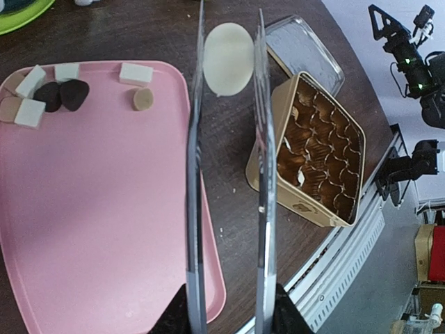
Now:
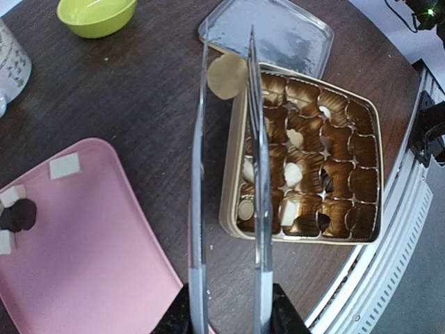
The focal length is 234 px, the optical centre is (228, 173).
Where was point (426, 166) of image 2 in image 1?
[384, 200]
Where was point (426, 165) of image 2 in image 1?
[384, 199]
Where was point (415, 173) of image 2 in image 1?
[375, 201]
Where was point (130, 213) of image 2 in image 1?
[178, 136]
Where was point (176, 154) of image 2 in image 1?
[227, 108]
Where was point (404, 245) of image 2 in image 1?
[359, 252]
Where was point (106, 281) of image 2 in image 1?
[132, 190]
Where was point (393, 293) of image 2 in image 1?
[347, 288]
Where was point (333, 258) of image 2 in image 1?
[313, 237]
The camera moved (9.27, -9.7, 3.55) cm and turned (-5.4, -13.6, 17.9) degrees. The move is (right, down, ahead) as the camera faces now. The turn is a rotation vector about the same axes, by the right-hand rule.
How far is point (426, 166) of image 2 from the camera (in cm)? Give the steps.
Match in image 1: (384, 200)
Lens distortion: too large to triangulate
Depth by eye ≈ 33.3 cm
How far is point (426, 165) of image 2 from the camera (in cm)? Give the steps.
Match in image 1: (384, 199)
Lens distortion: too large to triangulate
Depth by eye ≈ 33.2 cm
